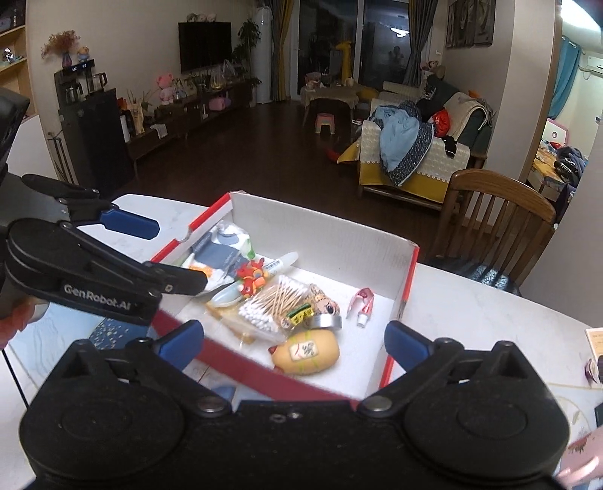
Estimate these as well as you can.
the point at (290, 238) depth (from camera) - 0.41 metres.
the point at (450, 156) depth (from camera) - 1.42 metres.
the point at (264, 220) depth (from camera) - 0.41 metres.
the point at (213, 65) depth (from camera) - 3.06 metres.
the point at (174, 55) depth (from camera) - 2.41 metres.
the point at (255, 137) depth (from camera) - 2.88 metres.
